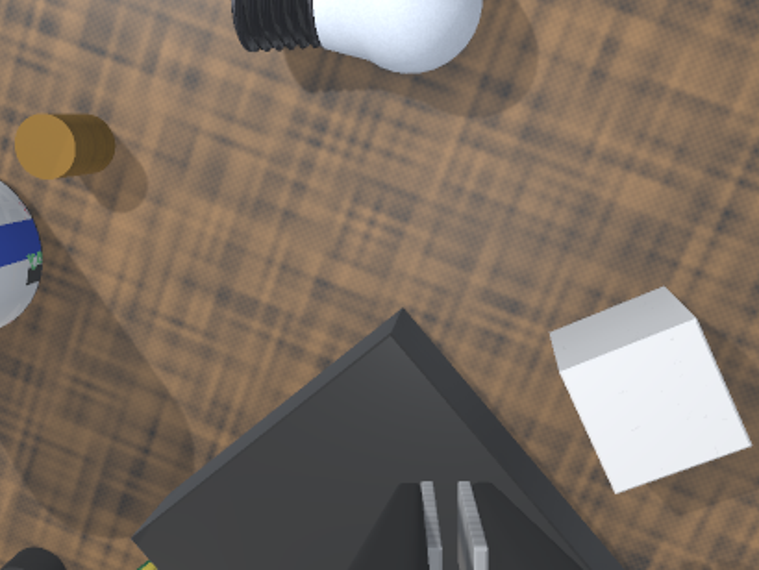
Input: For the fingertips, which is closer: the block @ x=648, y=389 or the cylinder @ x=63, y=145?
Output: The block
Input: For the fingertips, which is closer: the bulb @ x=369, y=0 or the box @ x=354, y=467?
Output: The box
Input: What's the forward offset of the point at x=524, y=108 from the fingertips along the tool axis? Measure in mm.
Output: 107 mm
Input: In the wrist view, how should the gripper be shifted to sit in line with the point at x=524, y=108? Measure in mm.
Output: Right by 34 mm, then up by 98 mm
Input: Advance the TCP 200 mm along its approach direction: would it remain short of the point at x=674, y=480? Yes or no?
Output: No
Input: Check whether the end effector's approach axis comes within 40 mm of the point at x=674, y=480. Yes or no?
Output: No
